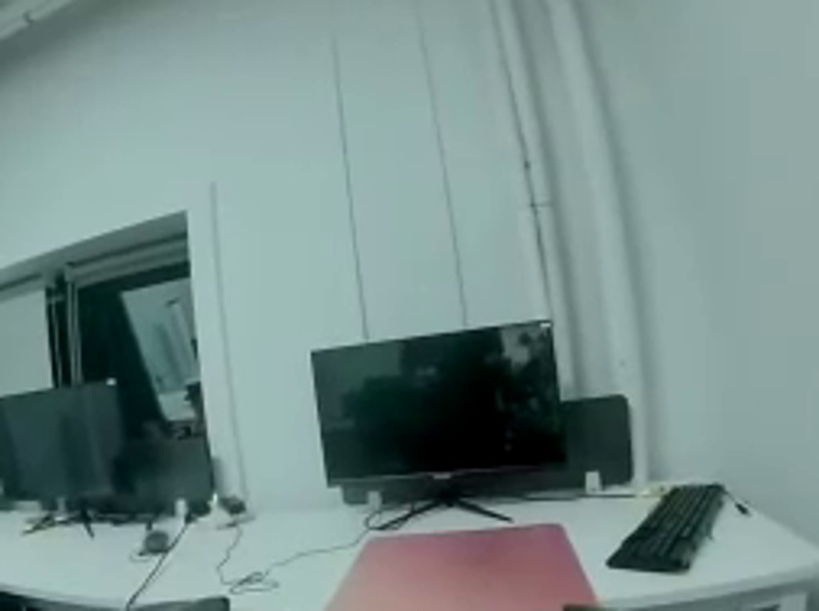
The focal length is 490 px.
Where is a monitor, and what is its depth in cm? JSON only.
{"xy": [458, 402], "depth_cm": 121.5}
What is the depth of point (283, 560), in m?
1.058
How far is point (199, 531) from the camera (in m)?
1.327
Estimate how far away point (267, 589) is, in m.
0.901
